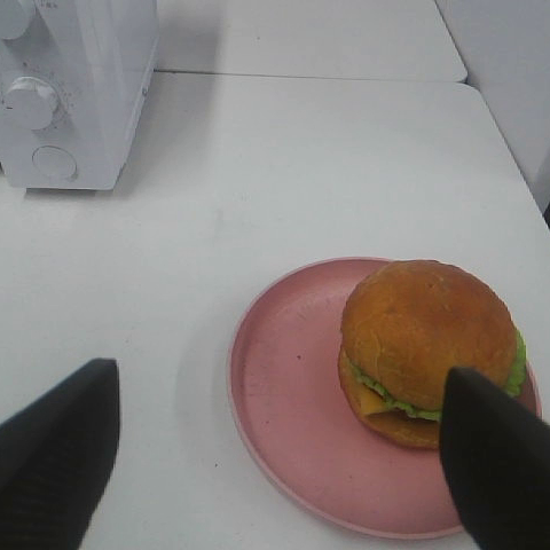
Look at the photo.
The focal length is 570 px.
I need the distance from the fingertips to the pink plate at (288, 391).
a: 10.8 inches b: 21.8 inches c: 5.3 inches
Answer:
a
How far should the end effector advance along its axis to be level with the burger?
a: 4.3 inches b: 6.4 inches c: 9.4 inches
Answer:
b
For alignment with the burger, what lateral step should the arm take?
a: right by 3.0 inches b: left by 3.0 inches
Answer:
a
